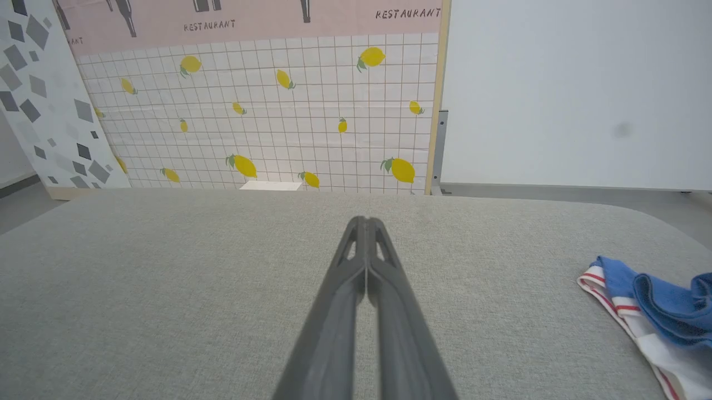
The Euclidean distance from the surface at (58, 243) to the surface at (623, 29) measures 1.33m.
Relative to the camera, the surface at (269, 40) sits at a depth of 0.74m.
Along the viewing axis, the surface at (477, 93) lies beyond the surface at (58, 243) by 0.52m.
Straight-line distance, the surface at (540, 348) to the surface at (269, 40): 0.86m.
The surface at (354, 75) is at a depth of 0.75m.
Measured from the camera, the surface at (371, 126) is 0.81m away.
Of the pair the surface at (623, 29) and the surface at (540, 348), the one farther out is the surface at (623, 29).
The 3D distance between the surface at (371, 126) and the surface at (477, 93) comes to 0.37m.
